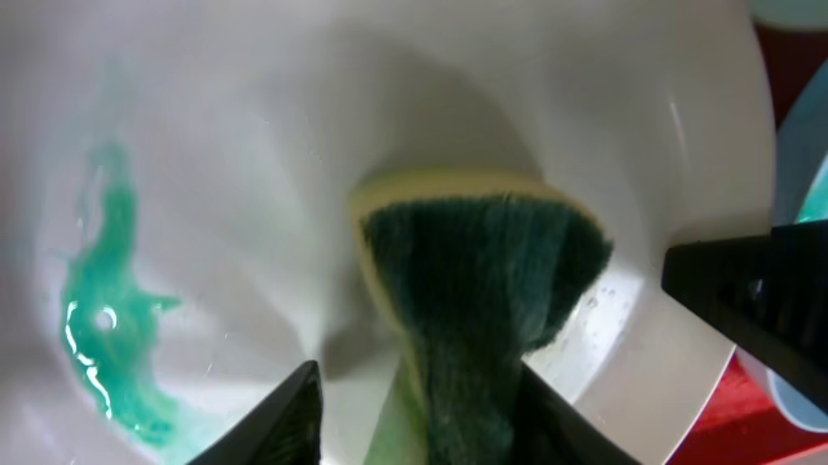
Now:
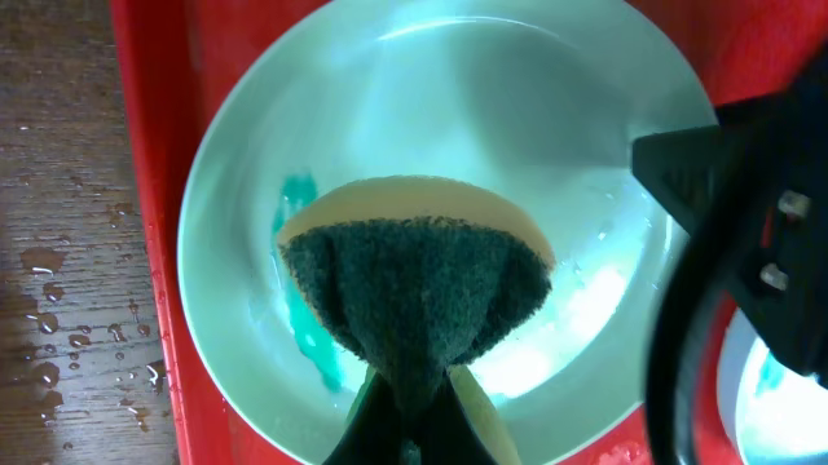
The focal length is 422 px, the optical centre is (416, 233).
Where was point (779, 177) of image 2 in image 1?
moved
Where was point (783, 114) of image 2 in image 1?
moved
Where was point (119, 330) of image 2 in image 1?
out of view
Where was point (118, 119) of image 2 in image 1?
out of view
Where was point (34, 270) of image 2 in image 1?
out of view
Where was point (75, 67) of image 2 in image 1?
out of view
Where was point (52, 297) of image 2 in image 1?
out of view
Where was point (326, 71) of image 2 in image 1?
out of view
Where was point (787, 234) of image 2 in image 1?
moved
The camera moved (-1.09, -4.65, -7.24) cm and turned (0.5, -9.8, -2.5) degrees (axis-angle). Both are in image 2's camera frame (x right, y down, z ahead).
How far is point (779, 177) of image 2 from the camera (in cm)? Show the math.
In image 1: it moved, so can't triangulate
Estimated depth: about 9.6 cm
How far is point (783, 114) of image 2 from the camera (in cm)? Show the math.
In image 1: it moved, so can't triangulate
Estimated depth: about 8.9 cm
